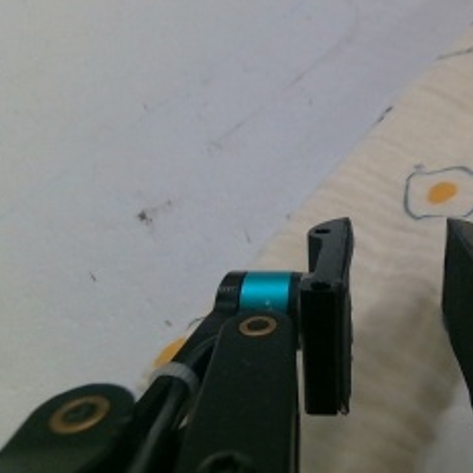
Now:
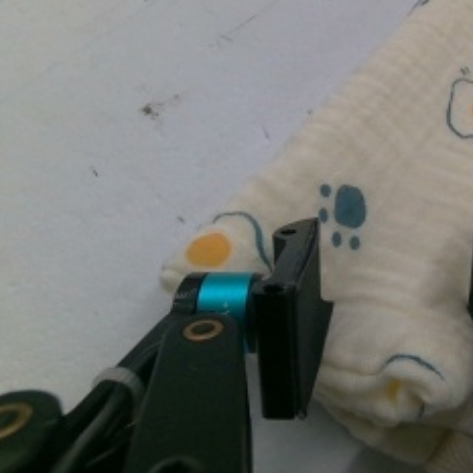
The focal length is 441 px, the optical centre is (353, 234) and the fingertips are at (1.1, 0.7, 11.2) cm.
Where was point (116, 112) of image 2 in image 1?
[114, 218]
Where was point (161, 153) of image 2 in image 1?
[153, 258]
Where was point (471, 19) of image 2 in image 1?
[423, 125]
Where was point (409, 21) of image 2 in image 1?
[366, 137]
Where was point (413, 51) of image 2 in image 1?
[368, 161]
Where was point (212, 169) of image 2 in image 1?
[198, 273]
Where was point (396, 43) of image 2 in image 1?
[353, 158]
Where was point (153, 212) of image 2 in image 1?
[143, 315]
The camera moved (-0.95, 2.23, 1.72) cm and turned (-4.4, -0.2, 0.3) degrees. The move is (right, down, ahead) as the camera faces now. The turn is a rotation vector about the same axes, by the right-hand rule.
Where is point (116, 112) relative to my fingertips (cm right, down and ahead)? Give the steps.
Same point in image 1: (114, 218)
Lens distortion: small
Without the rotation = (114, 218) rotated by (4.4, 0.2, -0.3) degrees = (114, 185)
Parallax in y = 185 - 112 = 73 px
Pixels from centre = 185 - 234 = -49 px
Depth = (focal length * move down - pixels from centre * move ahead) / parallax = (441 * 2.23 - (-49) * 1.72) / 73 = (983.43 - (-84.28)) / 73 = 1067.71 / 73 = 14.6 cm
Right of the camera = (x - centre x) * depth / focal length = (116 - 353) * 14.6 / 441 = -7.8 cm
Down from the camera = (y - centre y) * depth / focal length = (112 - 234) * 14.6 / 441 = -4.0 cm
From the fingertips = (right, down, depth) - fingertips = (-7.8, -4.0, 14.6) - (1.1, 0.7, 11.2) = (-8.9, -4.7, 3.4) cm
Between the fingers? no
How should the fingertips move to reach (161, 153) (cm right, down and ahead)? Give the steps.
Same point in image 1: (153, 258)
Lens distortion: small
Without the rotation = (153, 258) rotated by (4.4, 0.2, -0.3) degrees = (155, 225)
Parallax in y = 225 - 153 = 72 px
Pixels from centre = 225 - 234 = -9 px
Depth = (focal length * move down - pixels from centre * move ahead) / parallax = (441 * 2.23 - (-9) * 1.72) / 72 = (983.43 - (-15.48)) / 72 = 998.91 / 72 = 13.9 cm
Right of the camera = (x - centre x) * depth / focal length = (161 - 353) * 13.9 / 441 = -6.1 cm
Down from the camera = (y - centre y) * depth / focal length = (153 - 234) * 13.9 / 441 = -2.6 cm
From the fingertips = (right, down, depth) - fingertips = (-6.1, -2.6, 13.9) - (1.1, 0.7, 11.2) = (-7.2, -3.3, 2.7) cm
Between the fingers? no
